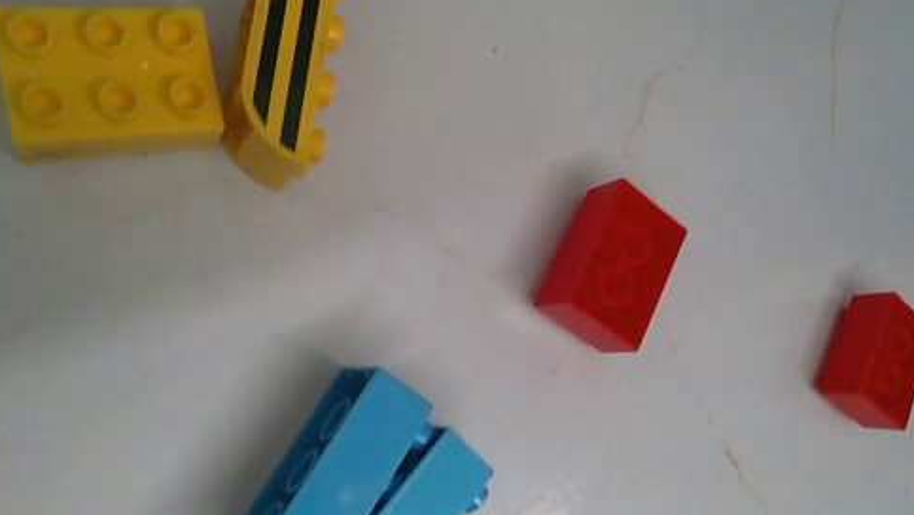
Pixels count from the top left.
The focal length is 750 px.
<question>In the real world, how wide is the yellow brick at (97,80), in metres?</question>
<answer>0.03</answer>
<question>please estimate depth for the yellow brick at (97,80)
(Unit: metres)</question>
<answer>0.18</answer>
<question>Quick one: depth of the light blue brick at (438,487), in metres?</question>
<answer>0.20</answer>
